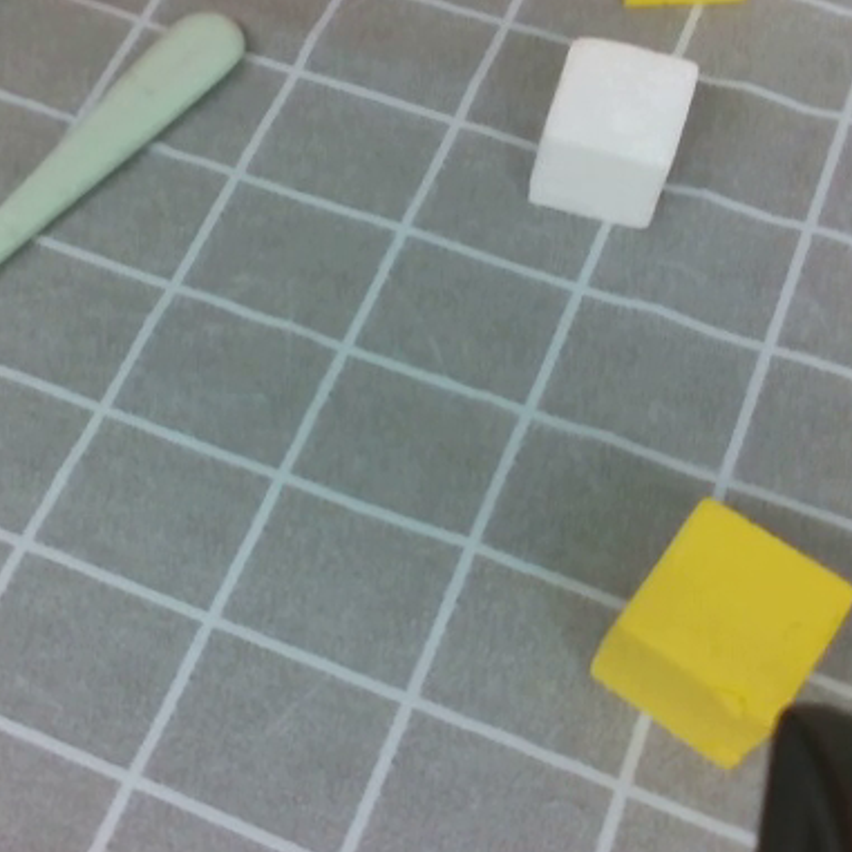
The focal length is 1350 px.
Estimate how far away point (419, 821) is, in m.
0.283
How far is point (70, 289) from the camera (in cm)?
34.4
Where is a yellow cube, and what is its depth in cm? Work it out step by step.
Location: (723, 625)
Edge pixels: (660, 725), (783, 543)
Size in the image = √((783 - 660)² + (725 - 543)²) = 220 px
Real size ≈ 4.7 cm
Depth = focal length · real size / size in the image = 1350 · 4.7 / 220 = 28.8 cm
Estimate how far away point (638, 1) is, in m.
0.382
